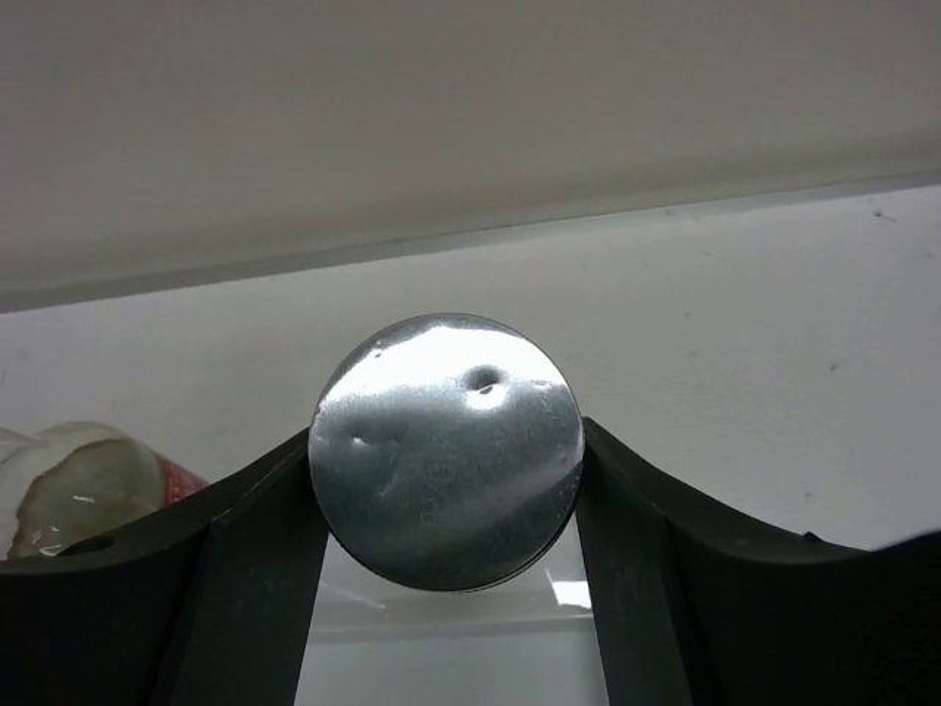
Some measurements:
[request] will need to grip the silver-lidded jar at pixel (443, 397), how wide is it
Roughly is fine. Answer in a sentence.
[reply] In reality, the silver-lidded jar at pixel (443, 397) is 2 inches wide.
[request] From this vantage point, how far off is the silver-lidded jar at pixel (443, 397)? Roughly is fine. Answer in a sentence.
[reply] Along the camera's viewing axis, the silver-lidded jar at pixel (443, 397) is 5 inches out.
